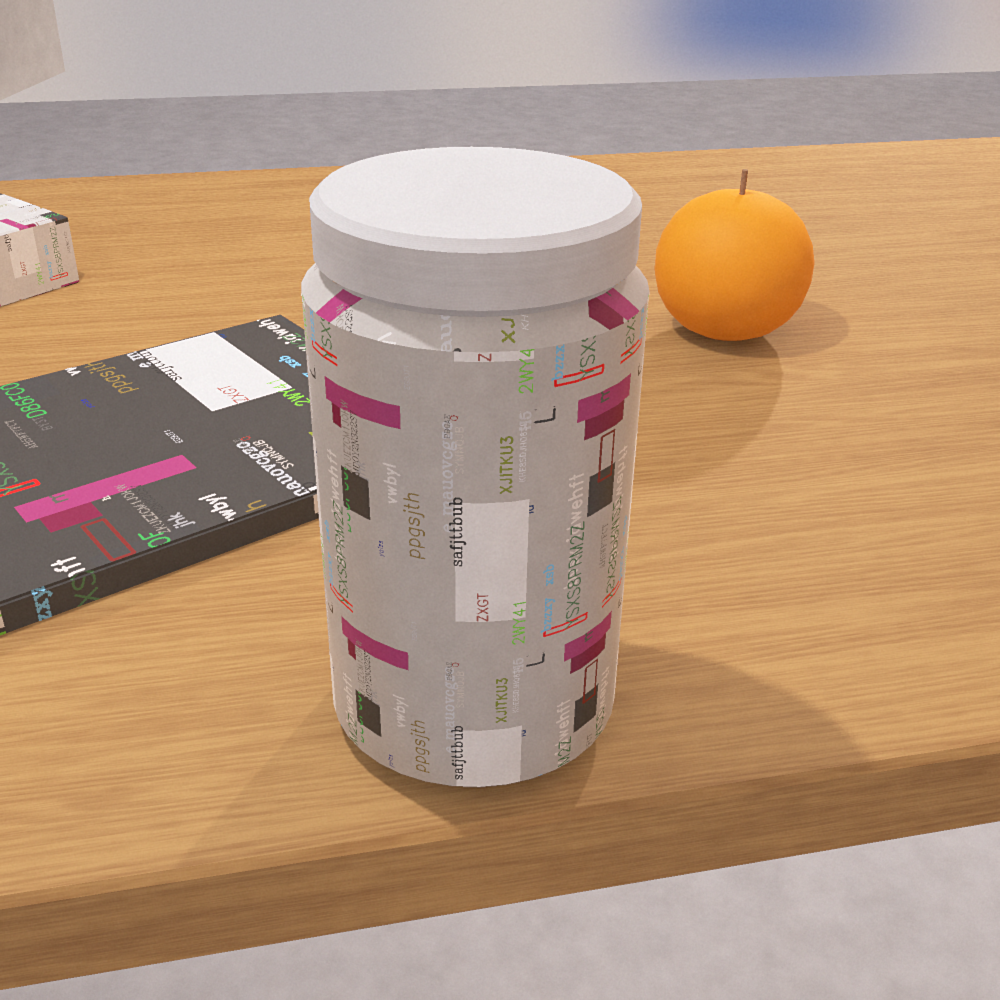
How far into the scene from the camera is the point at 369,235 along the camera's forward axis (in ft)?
0.702

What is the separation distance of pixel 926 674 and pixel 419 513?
16.4 cm

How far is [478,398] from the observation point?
0.723ft

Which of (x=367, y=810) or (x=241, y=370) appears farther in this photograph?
(x=241, y=370)

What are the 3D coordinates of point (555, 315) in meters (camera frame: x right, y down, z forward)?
(0.011, -0.035, 0.220)

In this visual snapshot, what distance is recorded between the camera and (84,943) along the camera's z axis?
0.262 meters

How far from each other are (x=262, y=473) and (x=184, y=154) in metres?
3.897

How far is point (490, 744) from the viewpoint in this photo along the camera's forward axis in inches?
10.50

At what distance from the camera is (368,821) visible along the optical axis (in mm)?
271

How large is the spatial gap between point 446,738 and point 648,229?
440 millimetres

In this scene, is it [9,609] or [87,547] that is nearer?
[9,609]

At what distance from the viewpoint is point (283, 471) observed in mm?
389

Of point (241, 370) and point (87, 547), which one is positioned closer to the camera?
point (87, 547)

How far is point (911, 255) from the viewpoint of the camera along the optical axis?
2.012ft

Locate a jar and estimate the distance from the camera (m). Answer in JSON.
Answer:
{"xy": [474, 452], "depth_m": 0.227}

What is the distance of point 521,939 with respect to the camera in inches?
50.19

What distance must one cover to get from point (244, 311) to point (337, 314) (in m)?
0.324

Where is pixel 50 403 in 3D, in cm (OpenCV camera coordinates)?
(-16.6, -3.6, 42.9)
